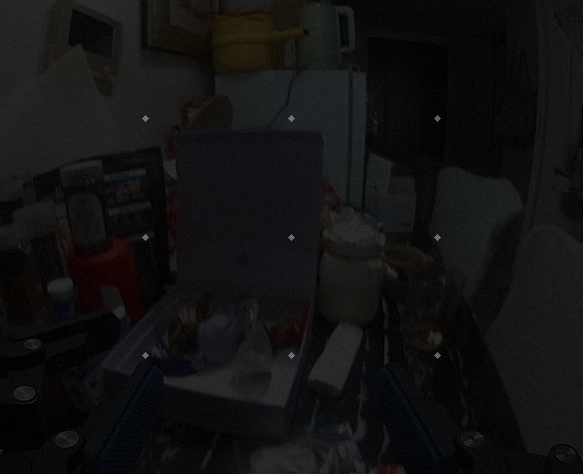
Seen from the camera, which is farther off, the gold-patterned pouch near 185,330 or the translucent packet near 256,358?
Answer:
The gold-patterned pouch is further.
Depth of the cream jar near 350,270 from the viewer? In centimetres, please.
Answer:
It's roughly 49.2 centimeters from the lens.
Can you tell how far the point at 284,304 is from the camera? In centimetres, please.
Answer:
The camera is 52.0 centimeters from the point at 284,304.
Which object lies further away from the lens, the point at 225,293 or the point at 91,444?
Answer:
Farther: the point at 225,293
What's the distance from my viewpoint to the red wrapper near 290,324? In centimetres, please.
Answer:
It's about 46.5 centimeters away.
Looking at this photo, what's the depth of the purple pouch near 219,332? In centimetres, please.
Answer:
42.5 centimeters, roughly.
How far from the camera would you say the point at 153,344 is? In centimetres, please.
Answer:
Roughly 46.1 centimeters from the viewpoint.
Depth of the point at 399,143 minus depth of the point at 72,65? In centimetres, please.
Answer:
It's 332.1 centimeters deeper.
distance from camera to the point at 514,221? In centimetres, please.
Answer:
56.0 centimeters from the camera.
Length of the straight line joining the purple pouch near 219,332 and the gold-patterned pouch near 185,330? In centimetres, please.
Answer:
Best guess: 5.3 centimeters.
